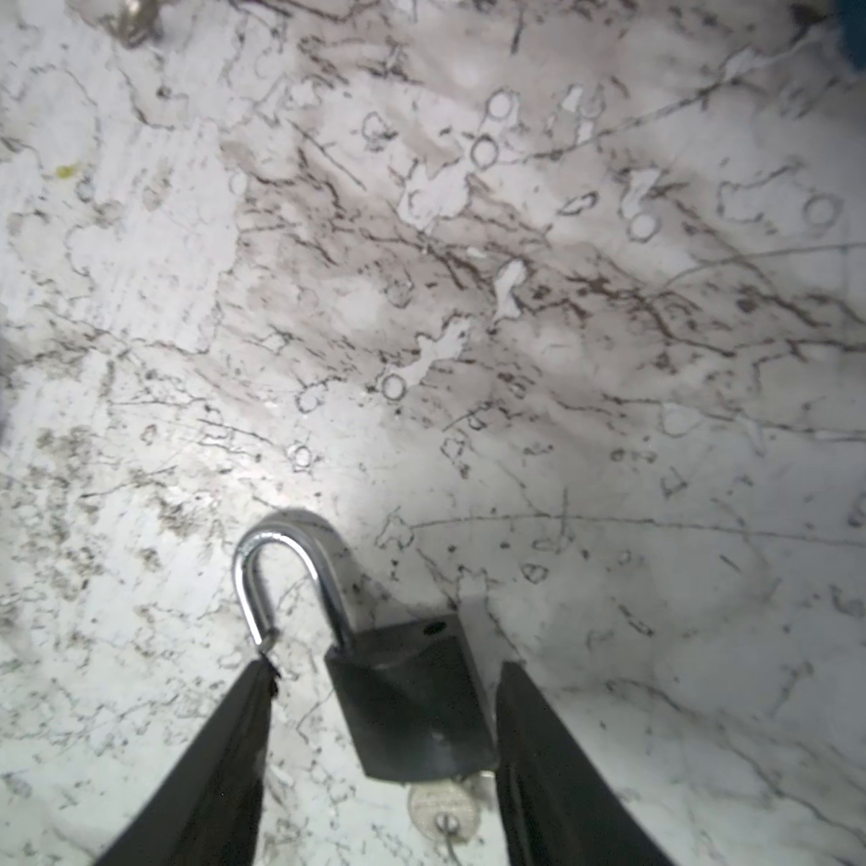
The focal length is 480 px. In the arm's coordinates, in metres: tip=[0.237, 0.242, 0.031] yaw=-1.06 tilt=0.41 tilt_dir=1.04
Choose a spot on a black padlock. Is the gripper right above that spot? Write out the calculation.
Black padlock: at (410, 697)
Spot straight below the gripper: (390, 670)
Error right in the image ≈ 0.004 m
Error up in the image ≈ -0.006 m
Image right, in the arm's axes = (cos(yaw), sin(yaw)) = (cos(-1.06), sin(-1.06)) = (0.489, -0.872)
Image up, in the arm's axes = (-sin(yaw), cos(yaw)) = (0.872, 0.489)
Move = error right · image right + error up · image up = 0.004 · (0.489, -0.872) + (-0.006) · (0.872, 0.489) = (-0.003, -0.006) m
New position = tip + move = (0.237, 0.242) + (-0.003, -0.006) = (0.234, 0.236) m
Distance to move = √((-0.003)² + (-0.006)²) = 0.007 m
Lined up (within 0.02 m)? 0.007 < 0.02, so yes
